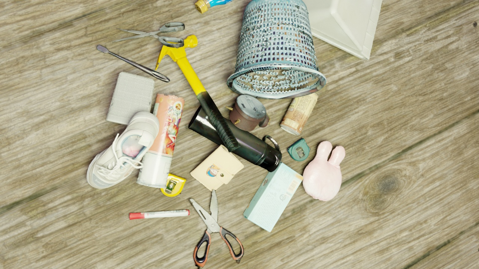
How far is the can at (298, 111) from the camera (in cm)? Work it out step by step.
Opposite edges: (313, 93), (291, 134)
Real span across the view ≈ 12.2 cm
Span in the image = √((313 − 291)² + (134 − 93)²) = 47 px
Focal length ≈ 340 px
Depth = focal length × real span / span in the image = 340 × 12.2 / 47 = 88.3 cm
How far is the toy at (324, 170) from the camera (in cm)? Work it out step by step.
Opposite edges: (323, 141), (323, 201)
Real span across the view ≈ 16.3 cm
Span in the image = 201 − 141 = 60 px
Depth = focal length × real span / span in the image = 340 × 16.3 / 60 = 92.4 cm
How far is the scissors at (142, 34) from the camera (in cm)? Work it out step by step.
Opposite edges: (113, 41), (183, 45)
Real span across the view ≈ 16.3 cm
Span in the image = √((183 − 113)² + (45 − 41)²) = 70 px
Depth = focal length × real span / span in the image = 340 × 16.3 / 70 = 79.2 cm
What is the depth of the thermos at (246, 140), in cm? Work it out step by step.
Opposite edges: (193, 115), (280, 159)
Real span across the view ≈ 24.8 cm
Span in the image = √((280 − 193)² + (159 − 115)²) = 97 px
Depth = focal length × real span / span in the image = 340 × 24.8 / 97 = 86.9 cm
